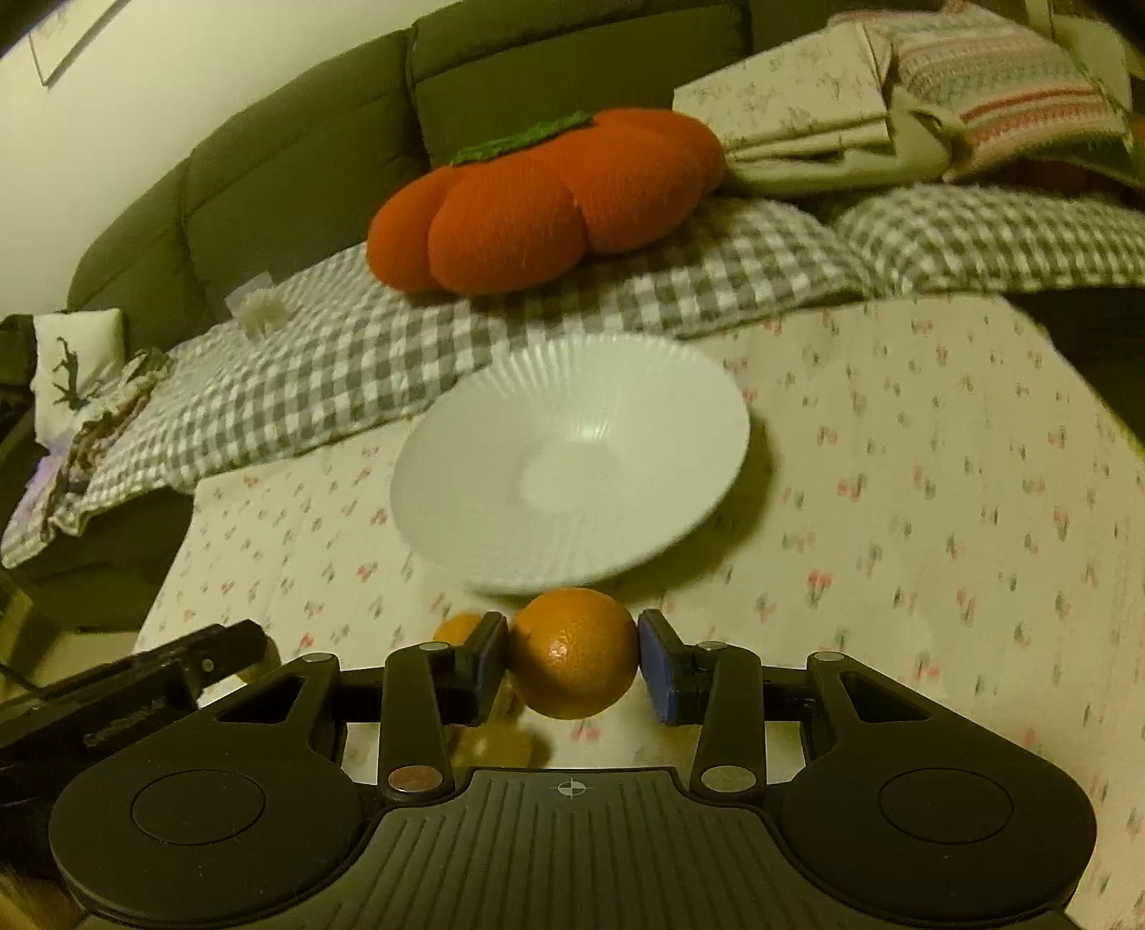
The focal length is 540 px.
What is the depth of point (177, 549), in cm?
59.5
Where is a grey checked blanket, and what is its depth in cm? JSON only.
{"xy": [359, 356], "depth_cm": 45.0}
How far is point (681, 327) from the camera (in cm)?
38.6
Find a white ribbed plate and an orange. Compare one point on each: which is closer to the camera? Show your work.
White ribbed plate: pixel (570, 460), depth ≈ 34.2 cm
Orange: pixel (574, 650), depth ≈ 12.4 cm
Comparison: 12.4 < 34.2
Closer to the camera: orange
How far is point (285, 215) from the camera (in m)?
0.806
